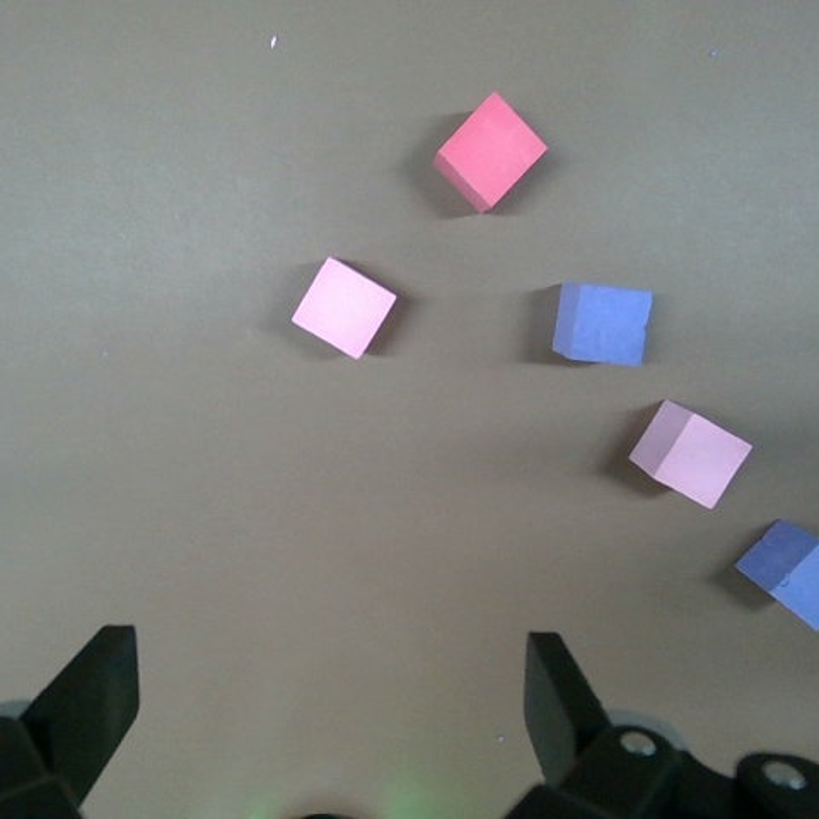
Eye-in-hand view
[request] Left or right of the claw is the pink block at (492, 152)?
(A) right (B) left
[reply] A
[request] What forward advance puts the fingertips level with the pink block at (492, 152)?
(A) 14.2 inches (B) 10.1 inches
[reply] A
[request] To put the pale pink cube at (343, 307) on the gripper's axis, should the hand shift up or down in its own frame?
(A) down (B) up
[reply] B
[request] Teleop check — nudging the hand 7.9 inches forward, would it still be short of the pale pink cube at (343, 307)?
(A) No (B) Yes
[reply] B
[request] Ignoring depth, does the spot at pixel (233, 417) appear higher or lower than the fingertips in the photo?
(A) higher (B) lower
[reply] A
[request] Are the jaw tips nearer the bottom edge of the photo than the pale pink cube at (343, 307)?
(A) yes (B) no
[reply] A
